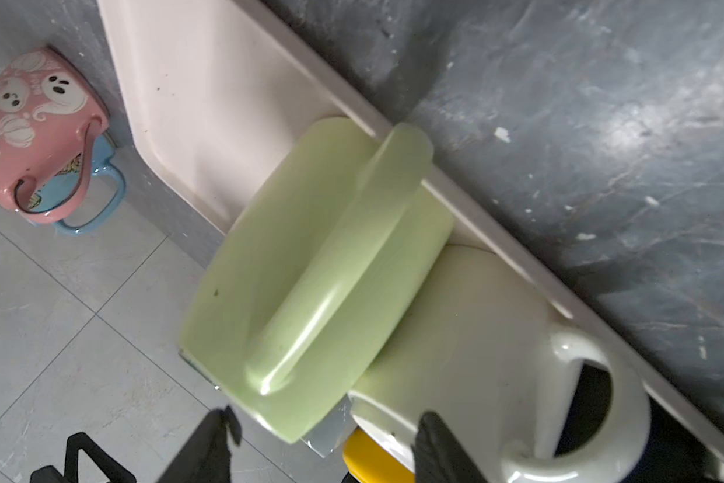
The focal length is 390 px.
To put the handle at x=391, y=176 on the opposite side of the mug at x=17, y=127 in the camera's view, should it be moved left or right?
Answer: left
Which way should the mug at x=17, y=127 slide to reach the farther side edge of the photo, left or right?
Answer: right
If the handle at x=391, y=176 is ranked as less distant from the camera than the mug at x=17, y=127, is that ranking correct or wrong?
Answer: correct
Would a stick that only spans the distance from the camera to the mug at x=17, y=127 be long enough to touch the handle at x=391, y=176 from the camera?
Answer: yes
